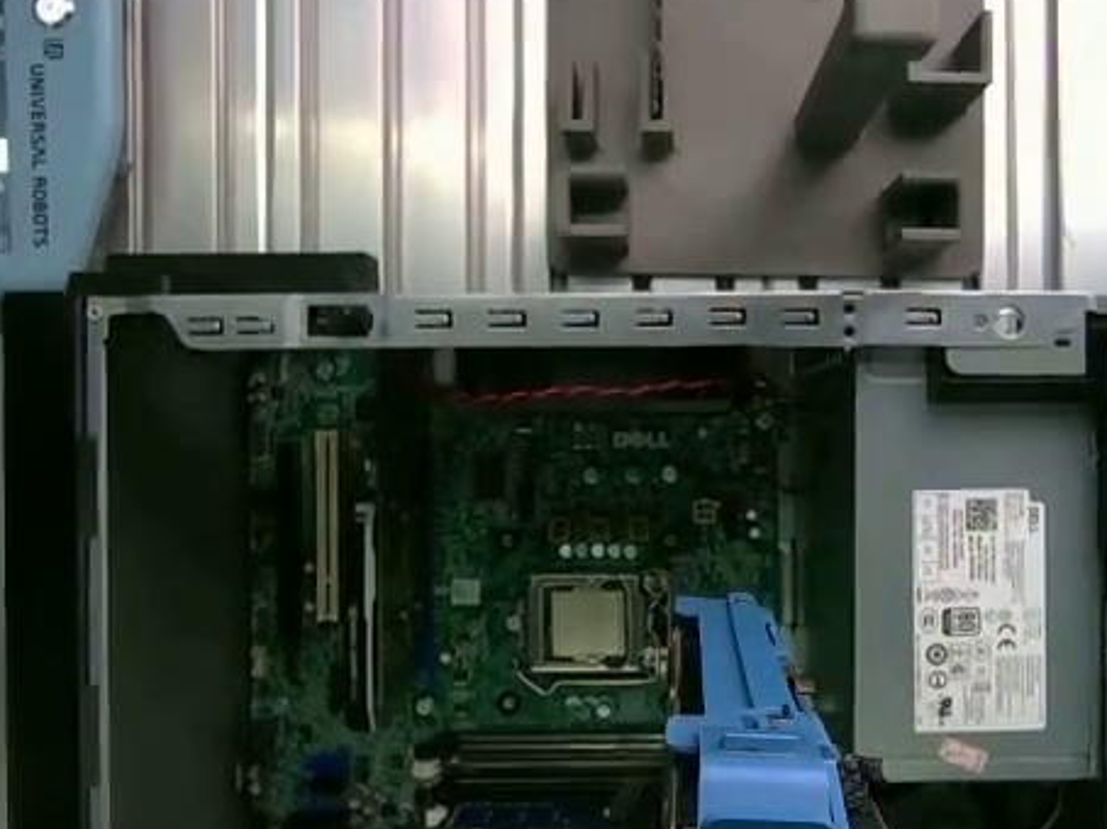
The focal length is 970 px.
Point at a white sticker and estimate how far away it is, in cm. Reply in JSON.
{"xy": [981, 588], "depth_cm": 30.8}
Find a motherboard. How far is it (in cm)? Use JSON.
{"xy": [564, 579], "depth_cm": 44.0}
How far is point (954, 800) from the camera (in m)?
0.457
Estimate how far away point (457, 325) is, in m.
0.288
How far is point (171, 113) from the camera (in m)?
0.453
